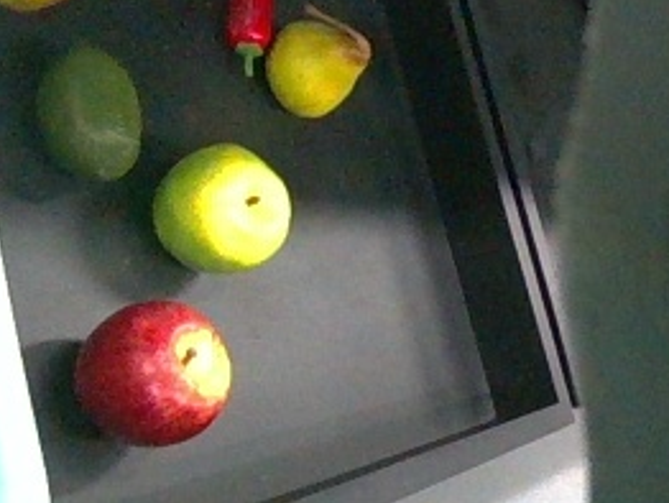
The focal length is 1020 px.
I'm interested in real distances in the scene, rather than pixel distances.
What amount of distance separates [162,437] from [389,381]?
0.31 metres

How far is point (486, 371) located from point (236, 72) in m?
0.37

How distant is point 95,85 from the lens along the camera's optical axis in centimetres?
61.3

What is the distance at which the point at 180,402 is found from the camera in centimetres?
56.6

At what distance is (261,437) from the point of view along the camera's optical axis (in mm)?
702

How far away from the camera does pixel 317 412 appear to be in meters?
0.76

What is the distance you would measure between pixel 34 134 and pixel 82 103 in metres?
0.04

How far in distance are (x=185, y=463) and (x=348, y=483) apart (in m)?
0.11

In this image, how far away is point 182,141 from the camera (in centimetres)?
73.3

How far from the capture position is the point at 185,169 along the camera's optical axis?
668mm

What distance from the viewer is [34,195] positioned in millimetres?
622

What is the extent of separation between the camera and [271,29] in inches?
32.47

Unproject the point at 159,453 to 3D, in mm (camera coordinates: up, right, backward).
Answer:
(-122, -103, -628)

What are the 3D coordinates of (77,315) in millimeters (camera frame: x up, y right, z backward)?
(-38, -144, -617)

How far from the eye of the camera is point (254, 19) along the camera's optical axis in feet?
2.63

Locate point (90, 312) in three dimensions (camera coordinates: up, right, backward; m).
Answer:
(-0.037, -0.139, -0.624)
